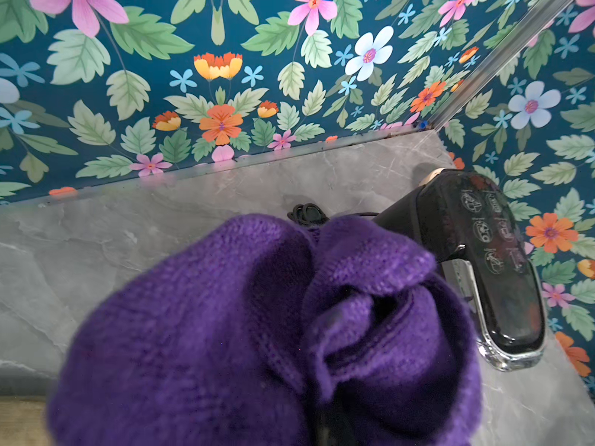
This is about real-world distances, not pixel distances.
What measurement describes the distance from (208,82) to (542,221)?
2.434ft

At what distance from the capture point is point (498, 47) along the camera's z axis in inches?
20.61

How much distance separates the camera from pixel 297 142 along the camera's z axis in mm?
540

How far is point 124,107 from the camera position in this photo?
1.095 feet

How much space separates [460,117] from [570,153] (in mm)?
241

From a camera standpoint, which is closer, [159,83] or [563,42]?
[159,83]

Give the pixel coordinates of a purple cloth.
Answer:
(272, 327)

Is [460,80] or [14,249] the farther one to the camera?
[460,80]

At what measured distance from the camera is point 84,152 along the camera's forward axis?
36.6 centimetres

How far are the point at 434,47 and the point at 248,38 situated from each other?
14.11 inches

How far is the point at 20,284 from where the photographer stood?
1.135 ft

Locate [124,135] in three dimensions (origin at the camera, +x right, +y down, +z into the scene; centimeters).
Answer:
(-24.6, -11.7, 36.8)

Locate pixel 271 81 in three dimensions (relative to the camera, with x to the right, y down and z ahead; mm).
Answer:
(-40, -203, 386)

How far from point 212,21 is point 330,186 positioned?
1.057 feet

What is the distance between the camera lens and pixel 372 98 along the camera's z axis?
20.27 inches

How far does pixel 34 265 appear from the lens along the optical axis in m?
0.357

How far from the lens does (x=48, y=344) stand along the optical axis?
330mm

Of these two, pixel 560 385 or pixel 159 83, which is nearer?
pixel 159 83
